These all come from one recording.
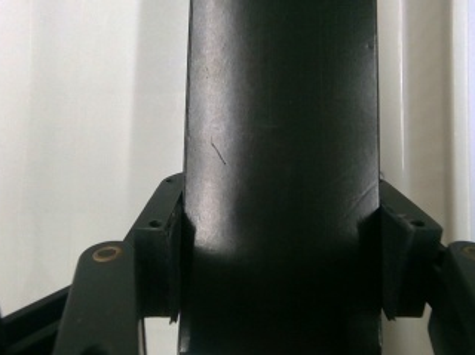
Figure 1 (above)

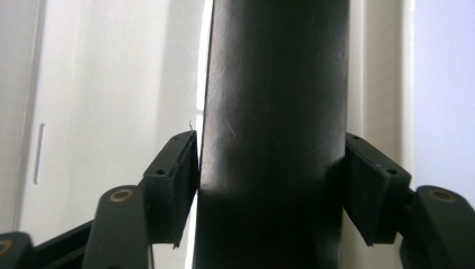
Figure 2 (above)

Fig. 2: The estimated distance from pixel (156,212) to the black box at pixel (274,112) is 0.048 m.
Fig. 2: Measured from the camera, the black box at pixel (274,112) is 0.080 m away.
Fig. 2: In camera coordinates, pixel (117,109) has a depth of 0.141 m.
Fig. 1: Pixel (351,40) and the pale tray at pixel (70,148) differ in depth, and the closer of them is pixel (351,40).
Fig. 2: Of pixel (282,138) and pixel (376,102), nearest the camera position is pixel (282,138).
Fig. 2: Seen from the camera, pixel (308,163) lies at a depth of 0.080 m.
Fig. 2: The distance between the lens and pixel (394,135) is 0.133 m.
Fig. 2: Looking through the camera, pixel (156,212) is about 0.071 m away.
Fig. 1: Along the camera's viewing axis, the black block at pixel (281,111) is 0.079 m out.
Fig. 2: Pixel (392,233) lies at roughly 0.071 m from the camera.
